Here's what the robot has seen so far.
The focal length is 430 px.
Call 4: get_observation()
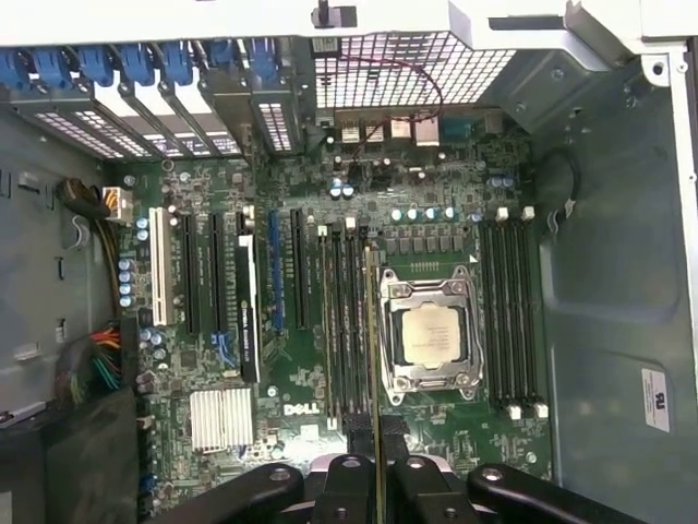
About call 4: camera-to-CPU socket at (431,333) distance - 33 cm.
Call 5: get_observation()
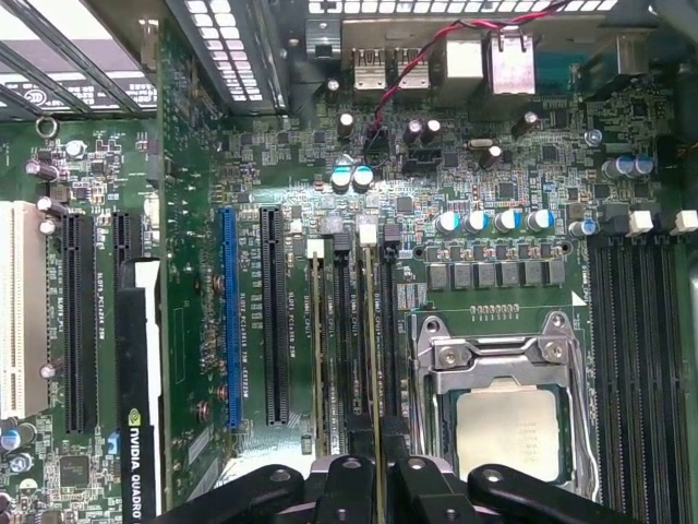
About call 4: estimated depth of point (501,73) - 26 cm.
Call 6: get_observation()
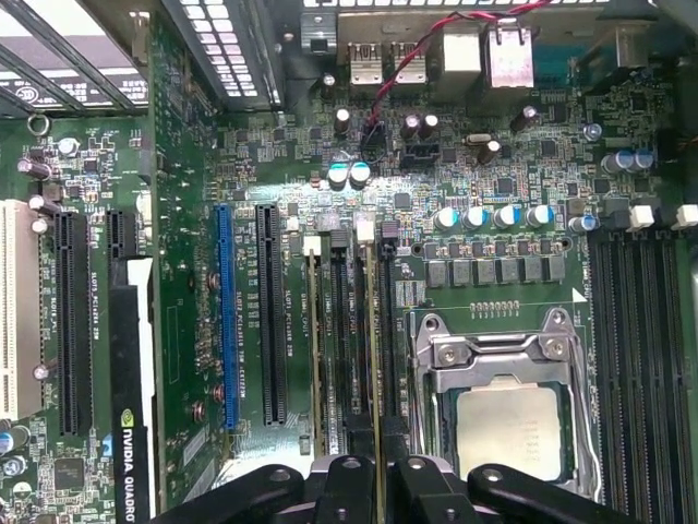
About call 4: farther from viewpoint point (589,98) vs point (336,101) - Point (336,101).
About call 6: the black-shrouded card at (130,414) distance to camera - 11 cm.
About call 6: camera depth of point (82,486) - 18 cm.
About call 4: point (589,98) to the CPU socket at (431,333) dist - 18 cm.
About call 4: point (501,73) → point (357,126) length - 11 cm.
